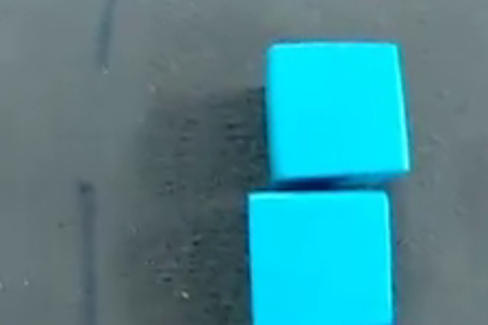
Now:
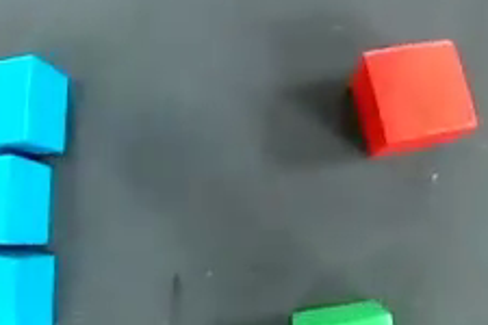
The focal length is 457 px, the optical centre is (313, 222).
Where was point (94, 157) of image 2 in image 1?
[421, 188]
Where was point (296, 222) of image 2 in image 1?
out of view
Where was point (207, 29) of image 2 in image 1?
out of view
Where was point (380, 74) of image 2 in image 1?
out of view
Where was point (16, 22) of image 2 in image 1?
out of view
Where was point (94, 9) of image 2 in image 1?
out of view
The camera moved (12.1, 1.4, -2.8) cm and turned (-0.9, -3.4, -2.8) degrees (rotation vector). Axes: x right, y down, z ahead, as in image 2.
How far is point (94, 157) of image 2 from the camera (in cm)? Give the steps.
In image 1: (421, 188)
Lens distortion: too large to triangulate
Depth by eye ≈ 15.5 cm
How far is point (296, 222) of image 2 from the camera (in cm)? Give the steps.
In image 1: out of view, so can't triangulate
Depth by eye ≈ 15.9 cm
